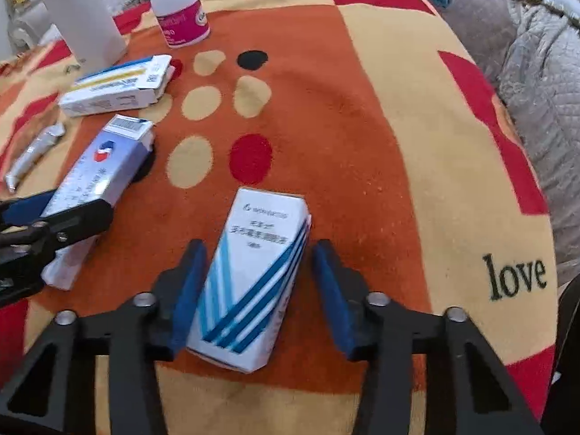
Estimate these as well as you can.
<question>width check, the striped box vs 0.7 inches: is it wider
Write 1 for yes and 0 for no.</question>
<answer>1</answer>
<question>Depth reading at the striped box?</question>
<answer>3.9 inches.</answer>
